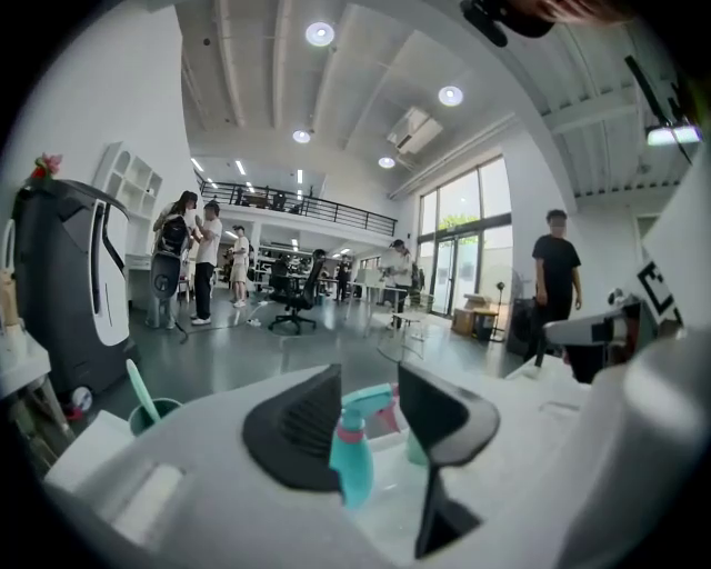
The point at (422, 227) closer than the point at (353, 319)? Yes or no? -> No.
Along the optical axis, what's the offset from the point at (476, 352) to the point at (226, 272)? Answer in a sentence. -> Taking the point at (476, 352) as the reference, the point at (226, 272) is farther away by 414 cm.
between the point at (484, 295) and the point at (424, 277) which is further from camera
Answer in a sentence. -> When the point at (484, 295) and the point at (424, 277) are compared by camera distance, the farther is the point at (424, 277).
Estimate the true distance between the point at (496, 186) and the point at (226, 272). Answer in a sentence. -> A string stretched from the point at (496, 186) to the point at (226, 272) would measure 988 cm.
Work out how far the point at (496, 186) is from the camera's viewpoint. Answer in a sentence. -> Along the camera's viewing axis, the point at (496, 186) is 319 cm out.
